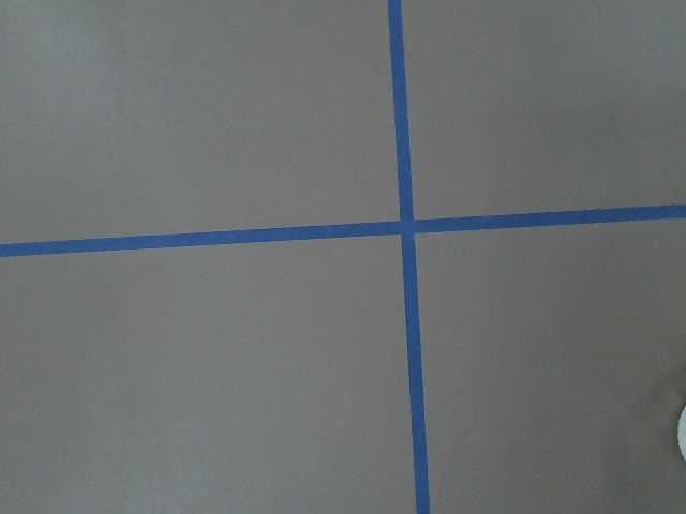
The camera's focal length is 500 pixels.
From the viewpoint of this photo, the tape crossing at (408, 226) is 36.7 centimetres away.
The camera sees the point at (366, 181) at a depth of 36.9 centimetres.
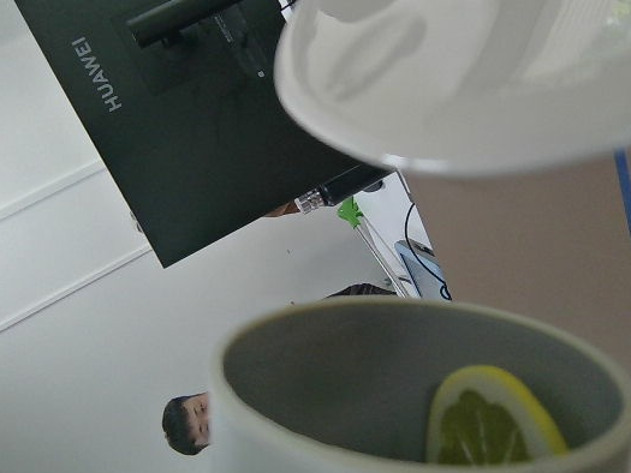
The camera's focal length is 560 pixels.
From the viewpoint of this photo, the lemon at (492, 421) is 13.3 centimetres away.
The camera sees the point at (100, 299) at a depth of 262.4 centimetres.
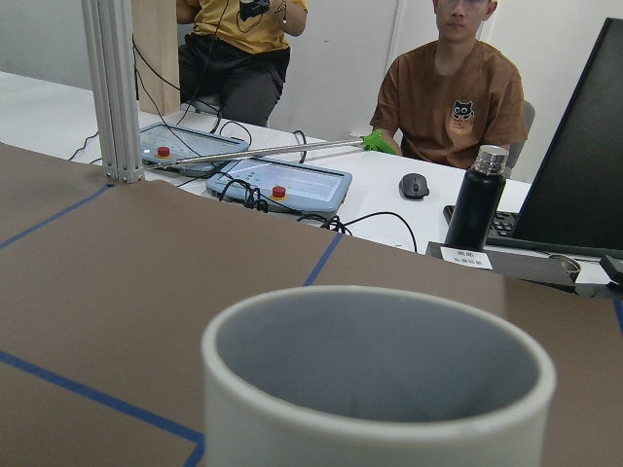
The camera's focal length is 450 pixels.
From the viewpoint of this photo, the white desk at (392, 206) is 105.2 centimetres away.
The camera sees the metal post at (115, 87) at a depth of 70.5 centimetres.
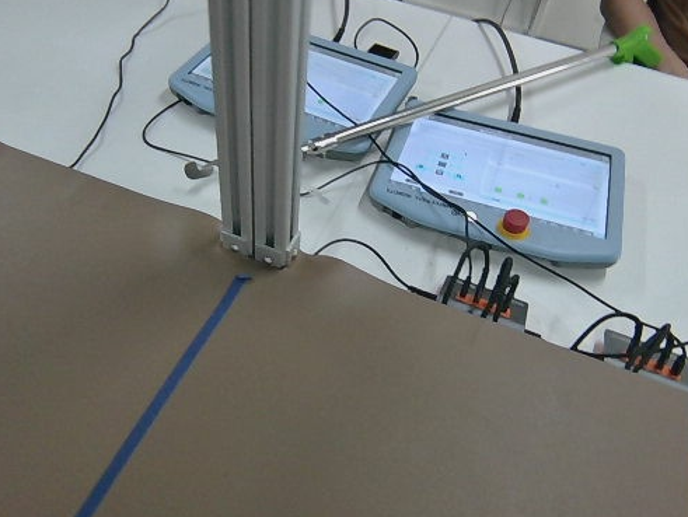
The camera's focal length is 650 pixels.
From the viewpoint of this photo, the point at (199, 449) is 47.5 centimetres away.
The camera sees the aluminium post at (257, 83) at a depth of 44.7 centimetres.
